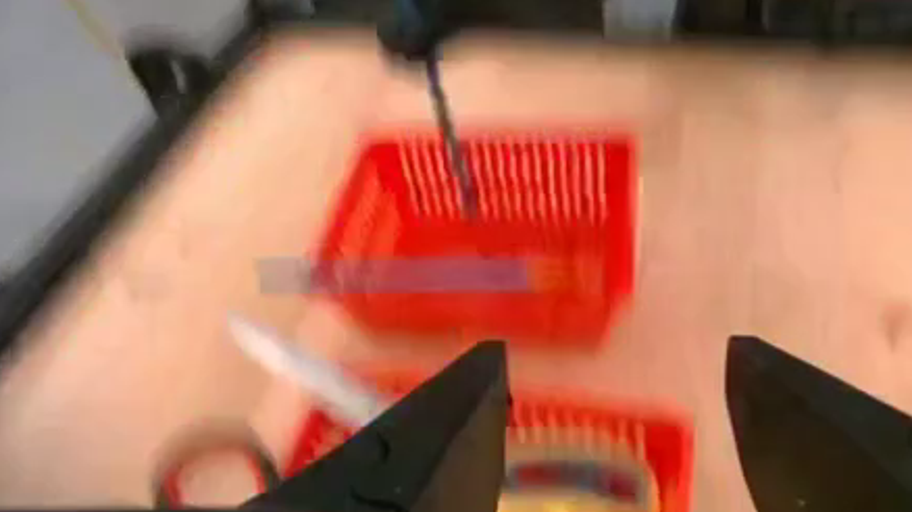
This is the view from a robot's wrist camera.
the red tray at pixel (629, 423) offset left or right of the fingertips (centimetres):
2 right
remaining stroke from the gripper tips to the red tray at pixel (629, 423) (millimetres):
125
